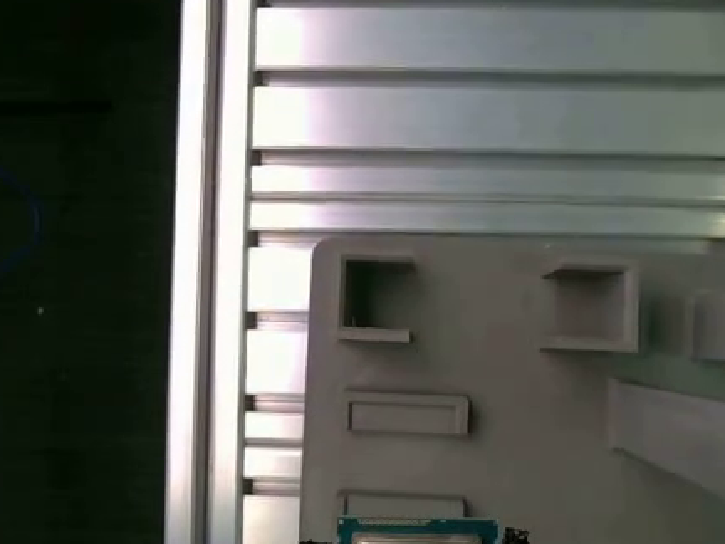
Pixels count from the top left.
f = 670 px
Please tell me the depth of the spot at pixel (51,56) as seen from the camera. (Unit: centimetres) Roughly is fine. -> 124cm.
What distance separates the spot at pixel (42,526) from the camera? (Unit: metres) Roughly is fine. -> 1.16m.
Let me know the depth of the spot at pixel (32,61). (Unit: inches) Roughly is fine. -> 49in.
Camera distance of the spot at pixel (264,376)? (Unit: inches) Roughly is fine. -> 13in.
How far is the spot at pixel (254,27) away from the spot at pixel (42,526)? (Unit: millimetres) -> 1126mm.
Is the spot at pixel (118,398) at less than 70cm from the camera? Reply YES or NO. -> NO.
